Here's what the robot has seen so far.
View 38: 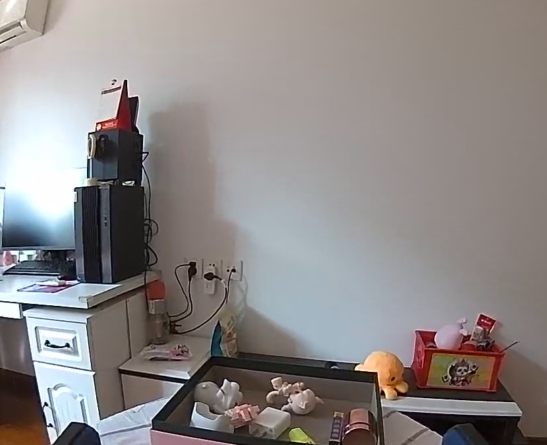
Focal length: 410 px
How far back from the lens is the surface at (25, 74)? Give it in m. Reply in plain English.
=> Approximately 1.90 meters.
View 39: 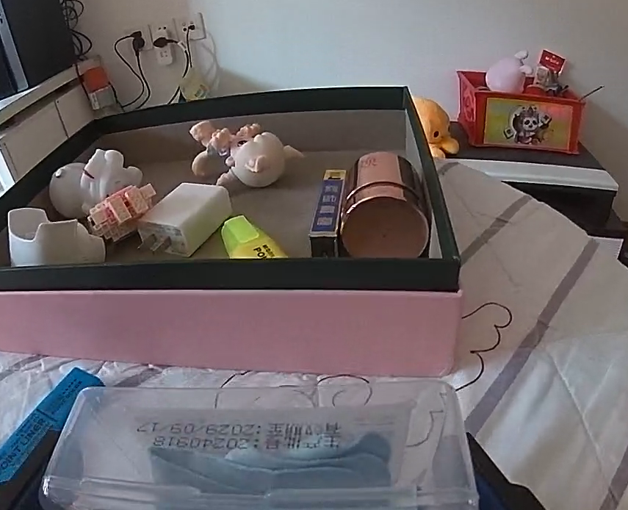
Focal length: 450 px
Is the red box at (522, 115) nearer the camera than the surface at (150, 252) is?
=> No.
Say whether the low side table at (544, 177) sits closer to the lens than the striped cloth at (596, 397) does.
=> No.
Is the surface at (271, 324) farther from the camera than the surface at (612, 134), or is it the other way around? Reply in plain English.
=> The surface at (612, 134) is deeper.
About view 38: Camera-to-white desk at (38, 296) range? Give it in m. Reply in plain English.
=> The camera is 1.26 meters from the white desk at (38, 296).
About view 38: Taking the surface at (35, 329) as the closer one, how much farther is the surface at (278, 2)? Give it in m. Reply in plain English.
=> Approximately 0.42 meters.
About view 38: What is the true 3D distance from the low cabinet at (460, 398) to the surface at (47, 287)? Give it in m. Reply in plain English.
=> Just about 1.60 meters.
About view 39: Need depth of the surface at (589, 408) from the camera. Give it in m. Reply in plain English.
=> About 0.16 meters.
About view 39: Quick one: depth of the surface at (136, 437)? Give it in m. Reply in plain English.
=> Roughly 0.08 meters.
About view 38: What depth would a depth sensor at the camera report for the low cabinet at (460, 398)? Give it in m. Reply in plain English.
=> Maybe 1.25 meters.
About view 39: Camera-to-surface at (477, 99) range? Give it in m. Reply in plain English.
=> Somewhere near 1.08 meters.
